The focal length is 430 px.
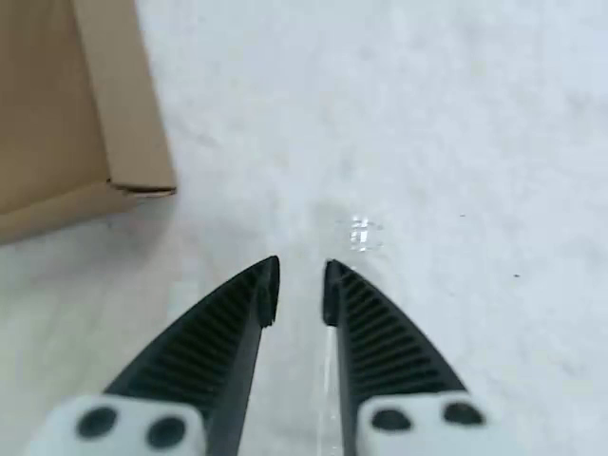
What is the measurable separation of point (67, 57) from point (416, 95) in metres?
0.180

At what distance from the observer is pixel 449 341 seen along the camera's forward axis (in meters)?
0.190

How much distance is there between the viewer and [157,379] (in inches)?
3.37

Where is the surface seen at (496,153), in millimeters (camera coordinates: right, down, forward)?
(79, -32, 186)

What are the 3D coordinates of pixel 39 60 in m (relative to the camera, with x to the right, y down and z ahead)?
(-0.145, -0.089, 0.227)

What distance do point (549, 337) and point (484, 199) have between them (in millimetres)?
64

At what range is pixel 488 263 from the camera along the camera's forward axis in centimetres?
18.7

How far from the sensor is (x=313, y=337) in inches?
8.15

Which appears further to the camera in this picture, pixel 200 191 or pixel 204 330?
pixel 200 191

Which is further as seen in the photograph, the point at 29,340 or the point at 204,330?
the point at 29,340

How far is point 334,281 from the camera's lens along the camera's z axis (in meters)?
0.127

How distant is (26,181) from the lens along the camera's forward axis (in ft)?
0.746

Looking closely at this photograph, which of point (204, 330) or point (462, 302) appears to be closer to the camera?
point (204, 330)

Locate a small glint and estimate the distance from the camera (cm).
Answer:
(359, 233), 19.7 cm

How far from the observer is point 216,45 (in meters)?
0.207

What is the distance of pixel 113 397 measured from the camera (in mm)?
78

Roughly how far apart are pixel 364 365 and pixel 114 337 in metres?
0.173

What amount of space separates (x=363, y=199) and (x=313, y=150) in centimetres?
3.3
